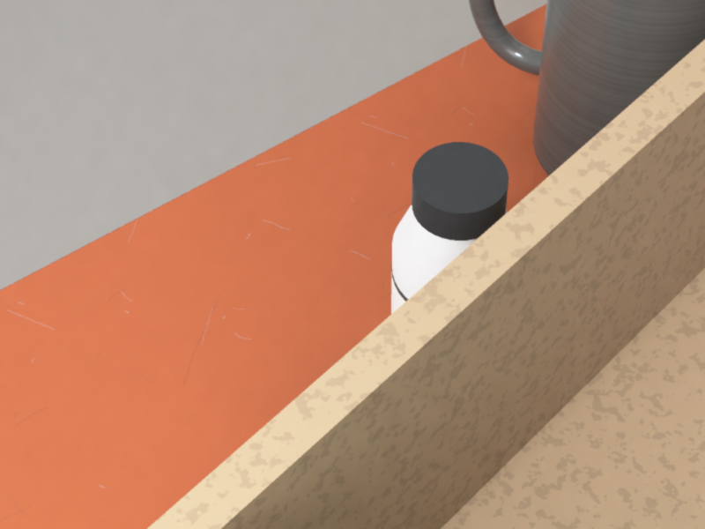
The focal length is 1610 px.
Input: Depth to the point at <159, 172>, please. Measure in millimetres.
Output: roughly 1564mm
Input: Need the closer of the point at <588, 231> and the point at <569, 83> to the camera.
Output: the point at <588, 231>
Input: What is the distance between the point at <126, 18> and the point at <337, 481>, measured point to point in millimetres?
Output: roughly 1312mm
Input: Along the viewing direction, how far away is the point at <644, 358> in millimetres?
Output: roughly 586mm
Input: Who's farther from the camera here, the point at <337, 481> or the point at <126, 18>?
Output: the point at <126, 18>
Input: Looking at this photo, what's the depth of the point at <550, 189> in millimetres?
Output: roughly 483mm
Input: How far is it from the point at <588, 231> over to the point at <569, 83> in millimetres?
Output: roughly 120mm
